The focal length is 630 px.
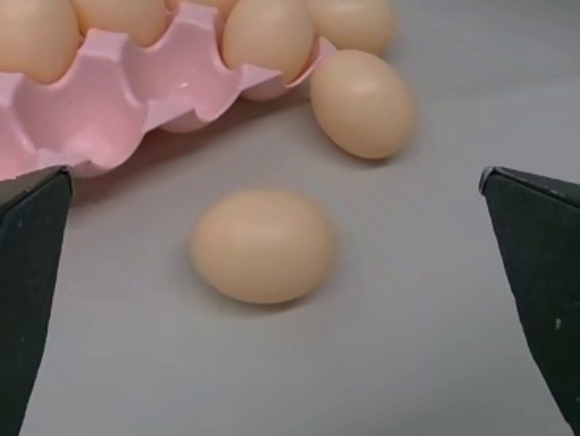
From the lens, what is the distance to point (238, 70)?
252 mm

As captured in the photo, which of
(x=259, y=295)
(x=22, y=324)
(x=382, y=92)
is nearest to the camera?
(x=22, y=324)

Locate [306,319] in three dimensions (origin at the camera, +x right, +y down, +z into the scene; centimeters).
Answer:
(0.5, 3.3, 21.4)

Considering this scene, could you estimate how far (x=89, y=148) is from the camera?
0.230 metres

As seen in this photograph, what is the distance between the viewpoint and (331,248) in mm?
212

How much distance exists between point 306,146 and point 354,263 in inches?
2.35

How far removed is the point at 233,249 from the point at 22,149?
0.088 metres

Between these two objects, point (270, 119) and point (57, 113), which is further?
point (270, 119)

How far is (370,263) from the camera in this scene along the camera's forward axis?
231mm

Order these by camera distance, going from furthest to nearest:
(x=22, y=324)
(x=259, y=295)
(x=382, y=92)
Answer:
(x=382, y=92)
(x=259, y=295)
(x=22, y=324)

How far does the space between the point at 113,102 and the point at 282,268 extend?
0.097 meters

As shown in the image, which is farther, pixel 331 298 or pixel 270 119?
pixel 270 119

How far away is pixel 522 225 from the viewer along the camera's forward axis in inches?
3.84

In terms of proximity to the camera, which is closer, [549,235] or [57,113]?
[549,235]

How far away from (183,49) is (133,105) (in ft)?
0.125

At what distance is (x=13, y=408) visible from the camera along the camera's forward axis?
74mm

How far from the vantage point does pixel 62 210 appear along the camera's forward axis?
3.60 inches

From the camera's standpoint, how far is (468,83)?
30.5 centimetres

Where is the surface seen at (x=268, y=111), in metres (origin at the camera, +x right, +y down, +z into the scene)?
(-0.010, -0.047, 0.275)

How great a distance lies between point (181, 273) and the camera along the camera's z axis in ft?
0.715

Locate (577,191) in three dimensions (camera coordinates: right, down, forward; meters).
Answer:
(0.039, -0.004, 0.089)

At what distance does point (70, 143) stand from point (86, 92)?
2.1 centimetres

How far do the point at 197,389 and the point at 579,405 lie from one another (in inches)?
5.10
